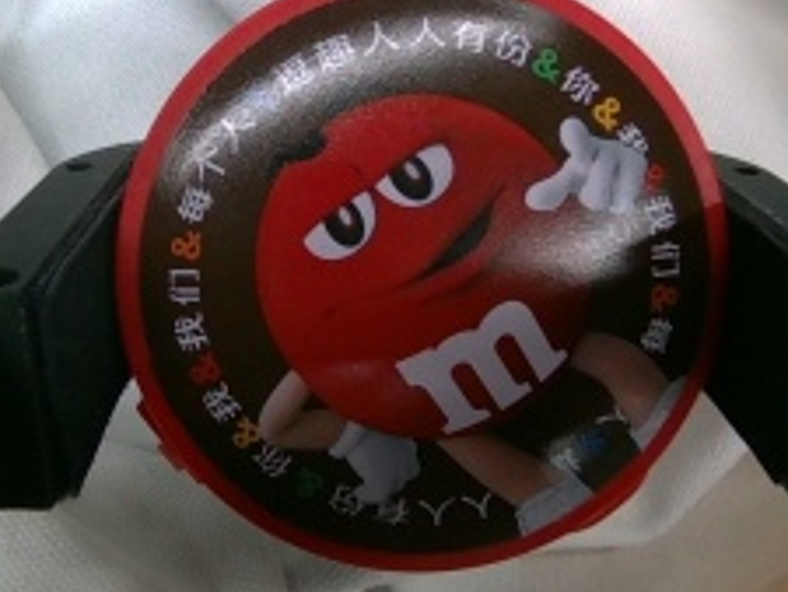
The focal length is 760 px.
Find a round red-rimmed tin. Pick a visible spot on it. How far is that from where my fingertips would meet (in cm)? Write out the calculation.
Where the fingertips would meet: pixel (421, 210), depth ≈ 11.2 cm
Round red-rimmed tin: pixel (422, 239), depth ≈ 7.8 cm
Ahead = object depth - fingertip depth = 7.8 - 11.2 = -3.4 cm
Right of the fingertips ≈ -0.3 cm
Down from the fingertips ≈ 0.2 cm
Straight-line distance = √(ahead² + right² + down²) = √((-3.4)² + (-0.3)² + 0.2²) = 3.4 cm
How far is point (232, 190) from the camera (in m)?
0.077
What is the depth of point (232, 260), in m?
0.078
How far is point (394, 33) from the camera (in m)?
0.076
